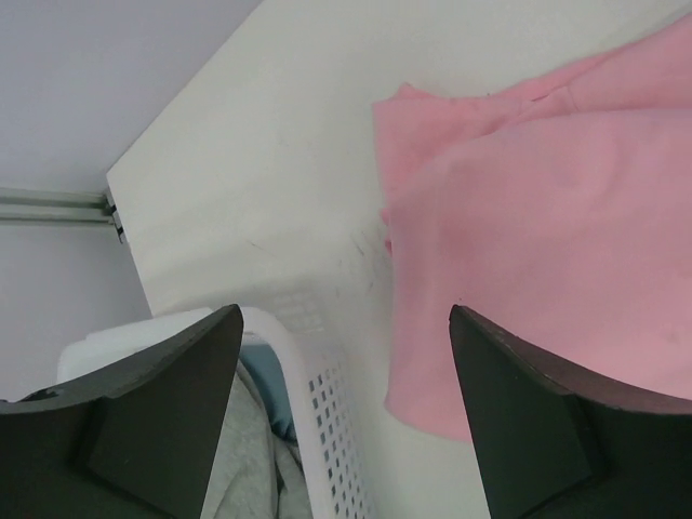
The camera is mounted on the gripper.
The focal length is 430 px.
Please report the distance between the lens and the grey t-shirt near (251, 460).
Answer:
28.0 cm
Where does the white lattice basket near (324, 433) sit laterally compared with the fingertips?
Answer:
left 1.2 cm
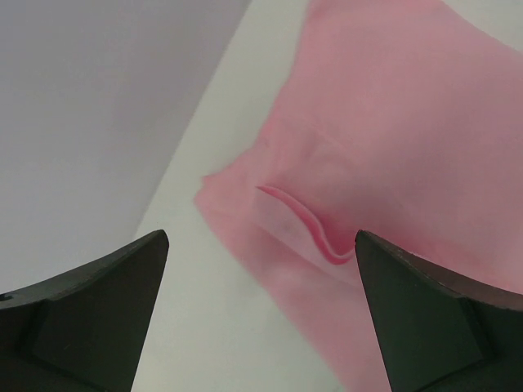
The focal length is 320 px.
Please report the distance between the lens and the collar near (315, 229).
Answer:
23.3 cm
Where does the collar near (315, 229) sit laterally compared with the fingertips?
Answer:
right 3.9 cm
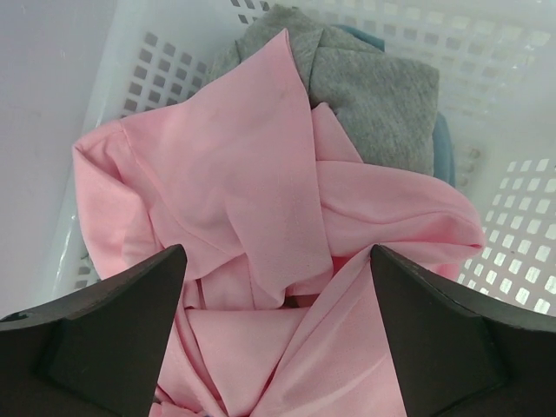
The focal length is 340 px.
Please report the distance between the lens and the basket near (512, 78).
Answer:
15.9 cm
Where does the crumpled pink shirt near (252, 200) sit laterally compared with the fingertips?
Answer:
left 1.2 cm
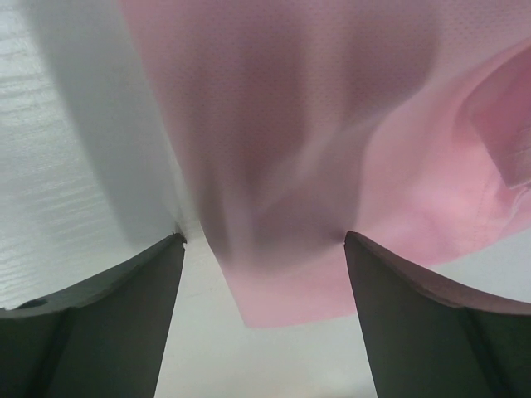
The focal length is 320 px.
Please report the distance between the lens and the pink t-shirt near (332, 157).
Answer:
13.9 cm
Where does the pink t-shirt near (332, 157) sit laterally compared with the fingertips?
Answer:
right 2.9 cm
